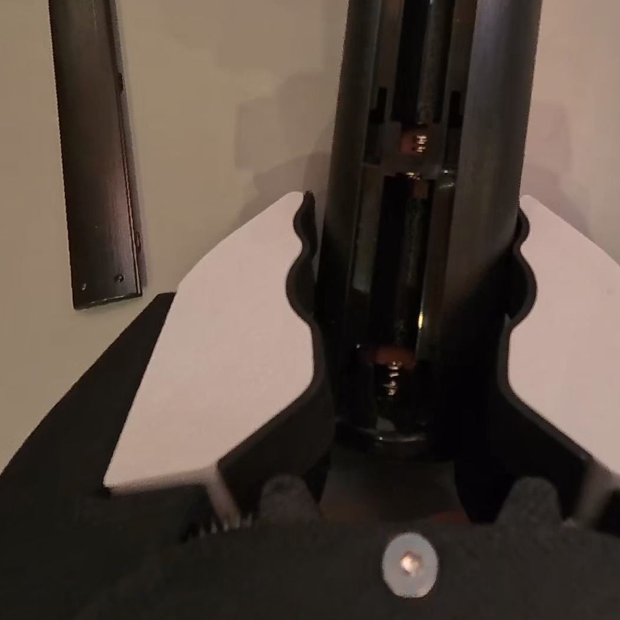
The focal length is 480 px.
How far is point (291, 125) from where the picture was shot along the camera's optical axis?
0.151 m

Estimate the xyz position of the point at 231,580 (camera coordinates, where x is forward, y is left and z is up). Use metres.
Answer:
(0.056, 0.007, -0.026)

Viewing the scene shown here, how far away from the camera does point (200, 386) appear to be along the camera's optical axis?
8.0 cm

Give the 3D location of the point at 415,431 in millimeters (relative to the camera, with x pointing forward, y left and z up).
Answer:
(103, -23, -25)

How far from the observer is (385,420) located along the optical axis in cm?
10.5

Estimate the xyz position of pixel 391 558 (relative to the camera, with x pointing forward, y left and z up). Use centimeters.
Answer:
(5.5, -1.0, -2.6)

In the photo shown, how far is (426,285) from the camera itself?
0.320 feet

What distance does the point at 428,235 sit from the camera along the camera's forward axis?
0.100m

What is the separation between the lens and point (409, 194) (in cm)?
10.1

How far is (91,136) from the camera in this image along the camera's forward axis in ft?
0.529

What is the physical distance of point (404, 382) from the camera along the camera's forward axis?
10.3 centimetres

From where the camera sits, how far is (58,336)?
0.536 feet
